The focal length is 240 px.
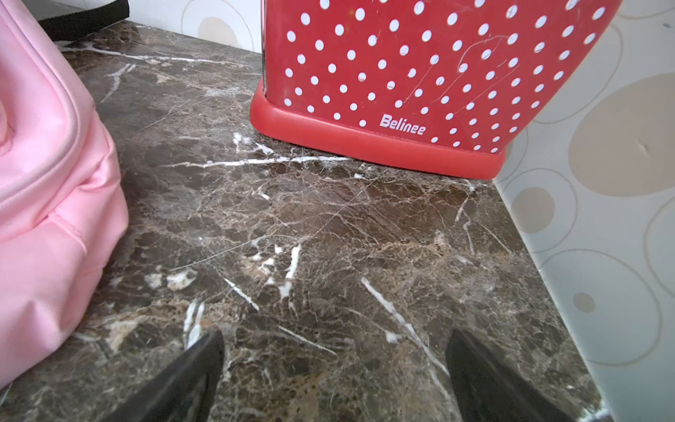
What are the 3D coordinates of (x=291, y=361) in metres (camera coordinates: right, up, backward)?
(-0.027, -0.087, -0.145)

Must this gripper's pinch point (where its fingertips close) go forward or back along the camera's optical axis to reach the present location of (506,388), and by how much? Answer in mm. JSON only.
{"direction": "back", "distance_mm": 30}

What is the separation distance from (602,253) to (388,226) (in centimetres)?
23.4

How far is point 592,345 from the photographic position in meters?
0.239

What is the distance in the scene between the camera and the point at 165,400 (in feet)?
0.211

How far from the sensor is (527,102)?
20.8 cm

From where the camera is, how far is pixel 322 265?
18.5cm

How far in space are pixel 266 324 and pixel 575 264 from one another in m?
0.335

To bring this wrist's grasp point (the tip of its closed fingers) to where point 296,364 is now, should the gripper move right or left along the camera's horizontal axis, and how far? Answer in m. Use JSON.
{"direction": "left", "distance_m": 0.025}

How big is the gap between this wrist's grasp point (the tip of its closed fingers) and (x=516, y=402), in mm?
58

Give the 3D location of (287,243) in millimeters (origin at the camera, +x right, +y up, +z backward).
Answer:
(-38, -25, -187)

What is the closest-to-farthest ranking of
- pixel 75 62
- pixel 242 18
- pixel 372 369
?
pixel 372 369
pixel 75 62
pixel 242 18

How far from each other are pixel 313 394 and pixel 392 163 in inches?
7.91

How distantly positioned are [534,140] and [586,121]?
0.056 m

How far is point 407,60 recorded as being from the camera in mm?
181

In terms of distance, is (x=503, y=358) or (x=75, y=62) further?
(x=75, y=62)

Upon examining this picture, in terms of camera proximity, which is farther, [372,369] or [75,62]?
[75,62]

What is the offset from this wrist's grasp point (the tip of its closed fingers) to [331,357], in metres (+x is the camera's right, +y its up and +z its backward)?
(-0.003, -0.038, -0.056)

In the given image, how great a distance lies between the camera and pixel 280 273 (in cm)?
17.3

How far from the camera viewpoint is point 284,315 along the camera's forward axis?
158 millimetres

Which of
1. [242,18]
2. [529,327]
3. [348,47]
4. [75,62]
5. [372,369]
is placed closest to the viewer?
[372,369]

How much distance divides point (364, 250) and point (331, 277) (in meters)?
0.038

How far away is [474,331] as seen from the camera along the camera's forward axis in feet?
0.607

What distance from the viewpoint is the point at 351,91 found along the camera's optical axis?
20.1cm

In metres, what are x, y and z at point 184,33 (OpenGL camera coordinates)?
(-0.232, 0.251, -0.362)

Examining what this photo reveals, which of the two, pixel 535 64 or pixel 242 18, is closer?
pixel 535 64

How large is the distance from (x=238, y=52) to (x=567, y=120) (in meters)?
0.437
